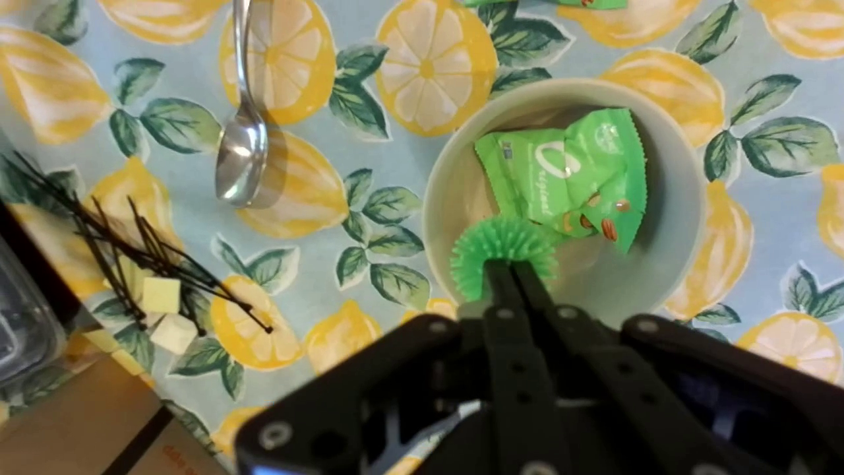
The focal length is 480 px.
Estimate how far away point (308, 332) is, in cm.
33.2
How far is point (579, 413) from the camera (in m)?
0.093
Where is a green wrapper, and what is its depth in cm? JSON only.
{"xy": [547, 165], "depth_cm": 26.9}
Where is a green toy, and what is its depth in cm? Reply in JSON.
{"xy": [497, 238], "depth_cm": 17.2}
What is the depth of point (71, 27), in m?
0.301
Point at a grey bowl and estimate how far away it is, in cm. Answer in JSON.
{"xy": [682, 198], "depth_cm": 25.3}
